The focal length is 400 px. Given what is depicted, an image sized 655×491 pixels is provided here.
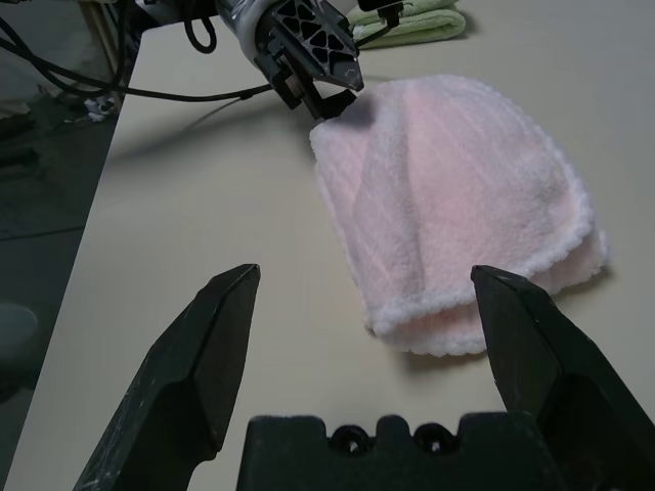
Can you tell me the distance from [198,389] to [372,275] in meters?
0.134

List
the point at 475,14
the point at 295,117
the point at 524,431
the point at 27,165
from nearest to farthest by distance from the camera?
the point at 524,431, the point at 295,117, the point at 475,14, the point at 27,165

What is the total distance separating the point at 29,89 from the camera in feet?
6.485

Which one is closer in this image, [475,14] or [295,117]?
[295,117]

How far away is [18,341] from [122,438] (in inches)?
17.16

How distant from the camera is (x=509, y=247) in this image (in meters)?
0.202

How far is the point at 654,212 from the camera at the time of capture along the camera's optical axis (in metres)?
0.233

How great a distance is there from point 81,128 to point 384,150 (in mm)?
2112

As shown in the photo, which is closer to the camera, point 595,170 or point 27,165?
point 595,170

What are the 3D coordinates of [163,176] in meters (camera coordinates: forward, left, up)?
(0.311, 0.123, 0.054)

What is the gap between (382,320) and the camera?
0.617ft

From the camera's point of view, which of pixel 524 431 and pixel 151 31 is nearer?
pixel 524 431

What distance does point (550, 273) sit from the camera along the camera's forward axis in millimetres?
206

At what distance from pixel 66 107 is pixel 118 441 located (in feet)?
7.754

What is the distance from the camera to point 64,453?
169 millimetres

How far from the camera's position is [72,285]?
0.780ft

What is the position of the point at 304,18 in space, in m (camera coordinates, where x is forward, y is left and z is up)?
(0.278, 0.012, 0.158)

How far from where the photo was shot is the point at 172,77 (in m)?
0.448

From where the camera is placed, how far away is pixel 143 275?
238 millimetres

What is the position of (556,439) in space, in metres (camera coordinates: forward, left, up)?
(0.081, -0.048, -0.039)

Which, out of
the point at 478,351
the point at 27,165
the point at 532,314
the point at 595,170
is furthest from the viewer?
the point at 27,165

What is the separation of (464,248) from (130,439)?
174 millimetres

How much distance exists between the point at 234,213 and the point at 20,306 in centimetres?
29.9
